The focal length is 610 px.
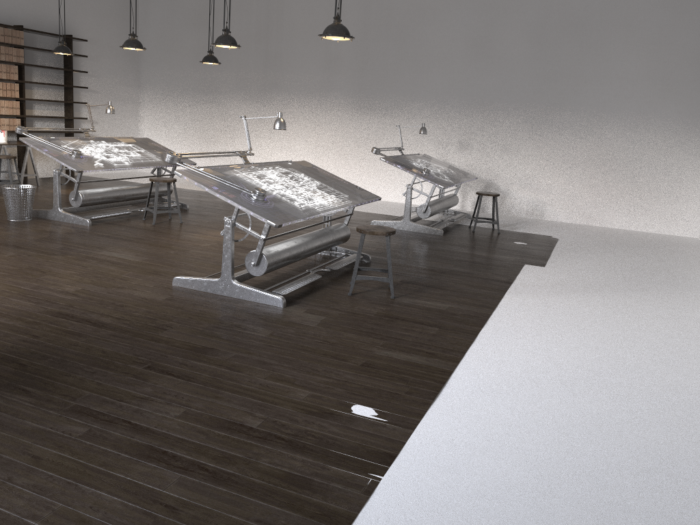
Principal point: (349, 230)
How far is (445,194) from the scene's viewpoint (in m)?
10.2

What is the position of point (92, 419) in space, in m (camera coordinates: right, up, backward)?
(-1.12, -0.82, -2.62)

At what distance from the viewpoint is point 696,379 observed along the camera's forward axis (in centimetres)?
354

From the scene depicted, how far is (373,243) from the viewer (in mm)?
6829

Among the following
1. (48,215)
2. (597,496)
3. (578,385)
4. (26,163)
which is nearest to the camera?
(597,496)

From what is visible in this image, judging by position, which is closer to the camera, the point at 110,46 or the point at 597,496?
the point at 597,496

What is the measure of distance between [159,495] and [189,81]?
1081cm

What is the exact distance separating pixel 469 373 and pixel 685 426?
1076 millimetres

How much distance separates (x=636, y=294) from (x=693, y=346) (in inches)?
51.0

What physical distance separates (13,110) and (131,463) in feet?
29.7

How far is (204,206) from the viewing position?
868 centimetres

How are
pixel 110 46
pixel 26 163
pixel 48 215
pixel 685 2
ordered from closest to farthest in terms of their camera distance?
pixel 48 215 → pixel 685 2 → pixel 26 163 → pixel 110 46

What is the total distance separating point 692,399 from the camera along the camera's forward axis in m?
3.25

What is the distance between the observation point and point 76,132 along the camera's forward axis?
10.8 meters

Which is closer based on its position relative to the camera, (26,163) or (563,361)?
(563,361)

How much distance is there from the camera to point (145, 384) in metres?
2.99

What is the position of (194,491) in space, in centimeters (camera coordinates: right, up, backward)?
(-56, -94, -218)

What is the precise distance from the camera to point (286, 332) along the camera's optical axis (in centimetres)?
384

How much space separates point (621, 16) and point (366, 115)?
4.22 metres

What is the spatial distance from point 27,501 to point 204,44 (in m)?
10.8

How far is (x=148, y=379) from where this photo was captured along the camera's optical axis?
3039mm

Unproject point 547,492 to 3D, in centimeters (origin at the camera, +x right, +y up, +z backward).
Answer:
(76, -100, -232)

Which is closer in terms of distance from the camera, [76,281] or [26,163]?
[76,281]
